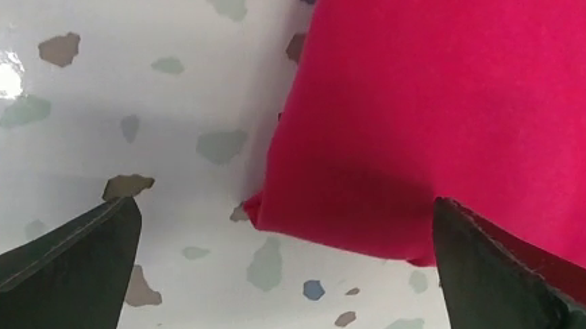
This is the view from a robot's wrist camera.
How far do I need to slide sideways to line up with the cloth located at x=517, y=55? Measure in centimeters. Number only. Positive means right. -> +7.3
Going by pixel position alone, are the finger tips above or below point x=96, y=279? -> above
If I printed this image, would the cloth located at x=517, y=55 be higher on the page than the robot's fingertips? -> yes
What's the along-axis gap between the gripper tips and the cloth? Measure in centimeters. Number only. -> 4.3
